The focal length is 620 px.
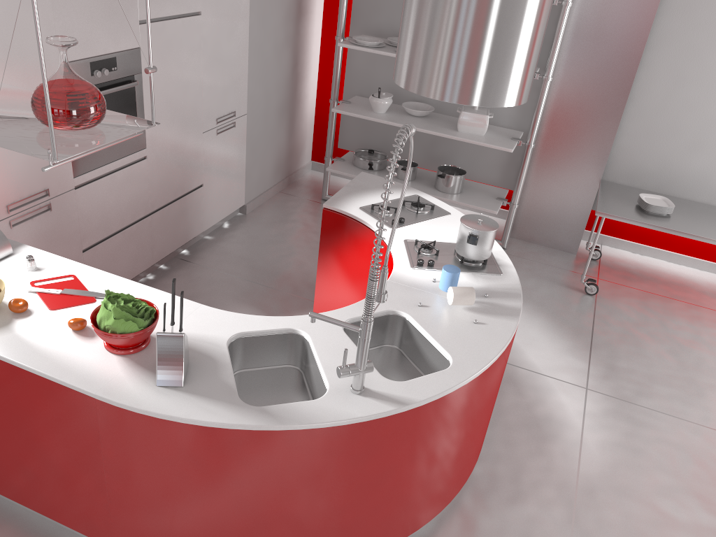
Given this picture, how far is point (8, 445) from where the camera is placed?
235cm

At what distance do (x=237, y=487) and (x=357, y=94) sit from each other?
13.4 feet

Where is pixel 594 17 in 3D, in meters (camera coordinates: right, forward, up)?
(1.71, 4.49, 1.81)

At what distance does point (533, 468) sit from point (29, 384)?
2.33 meters

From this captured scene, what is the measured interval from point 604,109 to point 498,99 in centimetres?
246

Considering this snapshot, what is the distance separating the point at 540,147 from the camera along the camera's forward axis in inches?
198

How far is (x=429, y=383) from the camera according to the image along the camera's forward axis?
2234 millimetres

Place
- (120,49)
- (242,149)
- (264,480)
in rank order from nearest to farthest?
(264,480) → (120,49) → (242,149)

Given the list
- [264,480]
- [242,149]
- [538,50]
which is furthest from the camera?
[242,149]

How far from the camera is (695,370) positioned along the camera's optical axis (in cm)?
402

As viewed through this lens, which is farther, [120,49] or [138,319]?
[120,49]

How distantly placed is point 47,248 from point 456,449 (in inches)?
91.5

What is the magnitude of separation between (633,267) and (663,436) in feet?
6.90

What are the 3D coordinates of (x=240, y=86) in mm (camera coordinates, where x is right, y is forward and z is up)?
(-876, 4609, 1354)

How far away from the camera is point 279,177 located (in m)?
5.68

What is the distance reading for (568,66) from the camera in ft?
15.4

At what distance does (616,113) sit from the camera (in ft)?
15.4

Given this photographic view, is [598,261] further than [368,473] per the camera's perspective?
Yes

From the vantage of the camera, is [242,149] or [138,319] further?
[242,149]

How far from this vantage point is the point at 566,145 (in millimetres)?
4937

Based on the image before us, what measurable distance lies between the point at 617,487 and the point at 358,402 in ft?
5.67

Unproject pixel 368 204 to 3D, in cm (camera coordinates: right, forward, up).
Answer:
(6, 354, 37)

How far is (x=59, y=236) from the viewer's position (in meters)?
3.32
